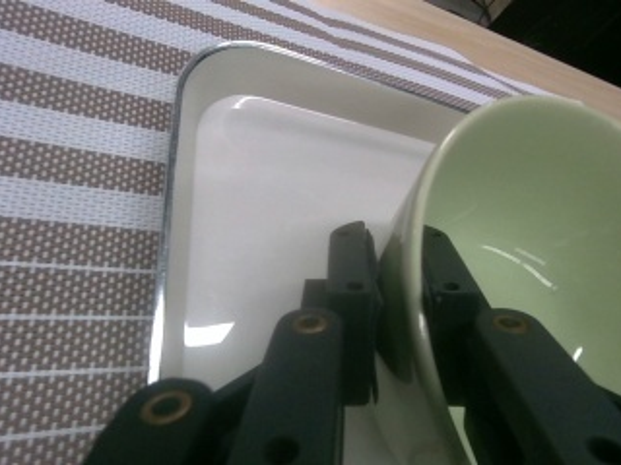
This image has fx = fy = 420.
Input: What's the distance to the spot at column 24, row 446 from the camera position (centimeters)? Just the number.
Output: 9.3
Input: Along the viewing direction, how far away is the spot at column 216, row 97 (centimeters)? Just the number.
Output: 14.2
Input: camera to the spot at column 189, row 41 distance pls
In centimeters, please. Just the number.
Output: 15.0
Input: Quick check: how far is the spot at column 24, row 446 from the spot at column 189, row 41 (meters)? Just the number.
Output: 0.127
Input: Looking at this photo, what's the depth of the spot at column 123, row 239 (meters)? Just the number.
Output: 0.117
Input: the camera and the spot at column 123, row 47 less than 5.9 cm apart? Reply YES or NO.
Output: NO
